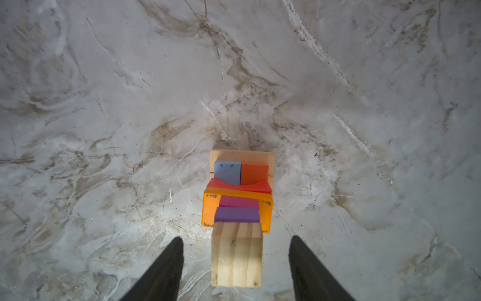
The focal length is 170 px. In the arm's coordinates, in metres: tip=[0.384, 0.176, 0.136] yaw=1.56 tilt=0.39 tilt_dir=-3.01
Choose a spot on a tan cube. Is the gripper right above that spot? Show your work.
Tan cube: at (236, 258)
Where the gripper would land: (235, 242)
Gap right in the image ≈ 0.000 m
Gap up in the image ≈ -0.008 m
Image right, in the arm's axes = (cos(yaw), sin(yaw)) = (cos(1.56), sin(1.56)) = (0.011, 1.000)
Image up, in the arm's axes = (-sin(yaw), cos(yaw)) = (-1.000, 0.011)
Move = gap right × image right + gap up × image up = 0.000 × (0.011, 1.000) + (-0.008) × (-1.000, 0.011) = (0.008, 0.000) m
New position = tip + move = (0.384, 0.176) + (0.008, 0.000) = (0.392, 0.176) m
Distance to move = √(0.008² + 0.000²) = 0.008 m
Lined up (within 0.02 m)? 0.008 < 0.02, so yes
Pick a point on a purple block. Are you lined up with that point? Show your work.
Purple block: at (236, 214)
Where the gripper would land: (235, 242)
Gap right in the image ≈ 0.000 m
Gap up in the image ≈ 0.008 m
Image right, in the arm's axes = (cos(yaw), sin(yaw)) = (cos(1.56), sin(1.56)) = (0.011, 1.000)
Image up, in the arm's axes = (-sin(yaw), cos(yaw)) = (-1.000, 0.011)
Move = gap right × image right + gap up × image up = 0.000 × (0.011, 1.000) + 0.008 × (-1.000, 0.011) = (-0.008, 0.000) m
New position = tip + move = (0.384, 0.176) + (-0.008, 0.000) = (0.376, 0.176) m
Distance to move = √((-0.008)² + 0.000²) = 0.008 m
Lined up (within 0.02 m)? 0.008 < 0.02, so yes
